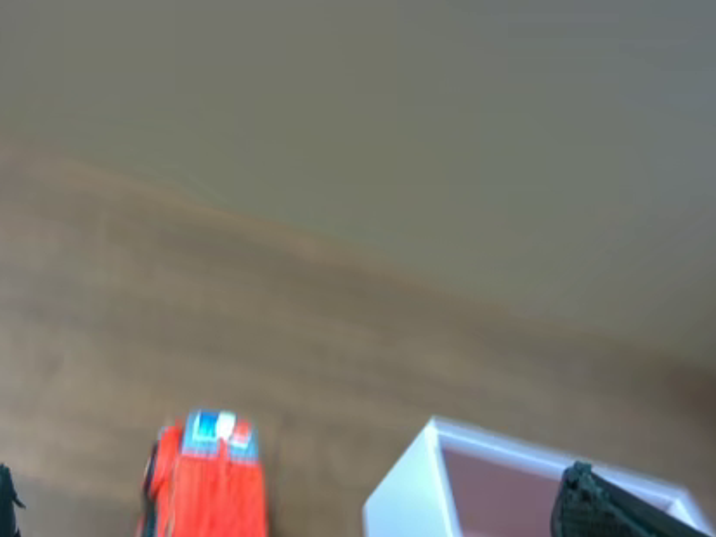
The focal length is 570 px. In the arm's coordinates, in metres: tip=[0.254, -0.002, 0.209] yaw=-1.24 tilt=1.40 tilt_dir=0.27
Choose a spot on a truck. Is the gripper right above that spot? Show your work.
Truck: at (203, 506)
Going straight down, the gripper lands: below the picture
Gap right in the picture ≈ 0.018 m
Gap up in the picture ≈ 0.099 m
Picture right, in the arm's axes = (cos(yaw), sin(yaw)) = (cos(-1.24), sin(-1.24)) = (0.325, -0.946)
Picture up, in the arm's axes = (-sin(yaw), cos(yaw)) = (0.946, 0.325)
Move = gap right × picture right + gap up × picture up = 0.018 × (0.325, -0.946) + 0.099 × (0.946, 0.325) = (0.100, 0.015) m
New position = tip + move = (0.254, -0.002) + (0.100, 0.015) = (0.354, 0.013) m
Length of the move = √(0.100² + 0.015²) = 0.101 m
Lined up (within 0.02 m)? 0.101 ≥ 0.02, so no
